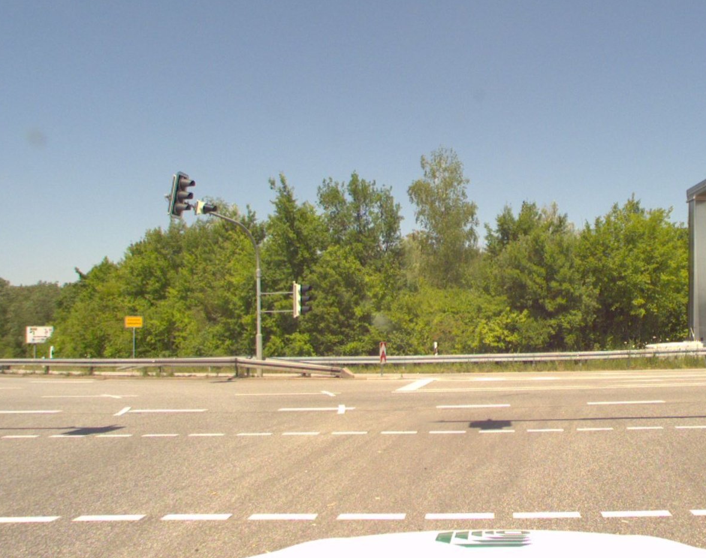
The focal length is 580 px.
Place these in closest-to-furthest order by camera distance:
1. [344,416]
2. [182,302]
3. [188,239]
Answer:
[344,416] → [182,302] → [188,239]

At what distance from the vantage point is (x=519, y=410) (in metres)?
9.82

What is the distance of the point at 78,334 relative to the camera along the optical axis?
1831 inches

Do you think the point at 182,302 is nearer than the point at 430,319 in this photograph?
No

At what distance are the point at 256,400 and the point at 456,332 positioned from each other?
1570 centimetres

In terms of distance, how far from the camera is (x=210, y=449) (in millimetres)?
7744

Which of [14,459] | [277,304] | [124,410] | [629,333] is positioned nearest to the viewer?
[14,459]

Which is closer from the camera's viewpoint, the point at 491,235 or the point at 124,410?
the point at 124,410

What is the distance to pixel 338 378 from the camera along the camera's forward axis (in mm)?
20873

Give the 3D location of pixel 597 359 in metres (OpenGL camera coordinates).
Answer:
(10.64, -3.42, -23.52)

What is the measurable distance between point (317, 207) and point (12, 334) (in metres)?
61.6

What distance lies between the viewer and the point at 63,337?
5427cm

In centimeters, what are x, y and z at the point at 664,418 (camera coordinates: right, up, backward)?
(467, -207, -791)

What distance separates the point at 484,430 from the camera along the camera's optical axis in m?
8.03

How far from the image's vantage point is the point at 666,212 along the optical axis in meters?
26.2

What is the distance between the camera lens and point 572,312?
24781mm

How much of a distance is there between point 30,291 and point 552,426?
87024 millimetres

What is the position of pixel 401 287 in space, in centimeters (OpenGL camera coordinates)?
(290, -48, -3264)

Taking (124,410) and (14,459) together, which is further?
(124,410)

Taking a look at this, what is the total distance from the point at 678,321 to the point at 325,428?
28.0 metres

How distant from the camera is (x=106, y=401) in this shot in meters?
15.3

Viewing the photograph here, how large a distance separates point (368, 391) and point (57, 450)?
8227 mm

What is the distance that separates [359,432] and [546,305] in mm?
19176
